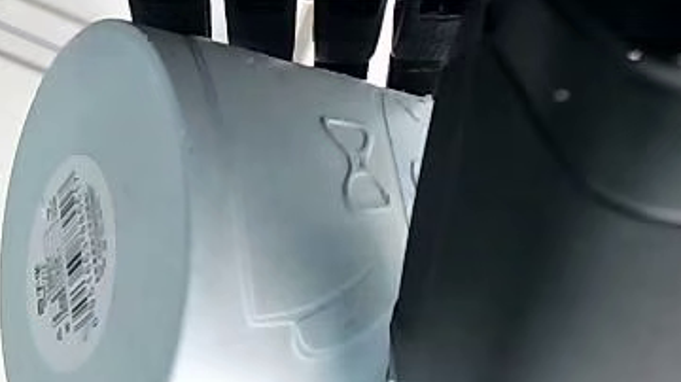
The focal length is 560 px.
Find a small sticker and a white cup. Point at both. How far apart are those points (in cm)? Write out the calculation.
Small sticker: pixel (70, 250), depth ≈ 9.4 cm
White cup: pixel (210, 199), depth ≈ 7.4 cm
Gap across the image ≈ 2.9 cm
Depth gap = 9.4 - 7.4 = 2.0 cm
Total distance = sqrt(gap across the image^2 + depth gap^2) = sqrt(2.9^2 + 2.0^2) = 3.5 cm
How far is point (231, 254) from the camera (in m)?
0.074
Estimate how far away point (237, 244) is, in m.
0.075
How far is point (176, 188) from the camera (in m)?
0.075
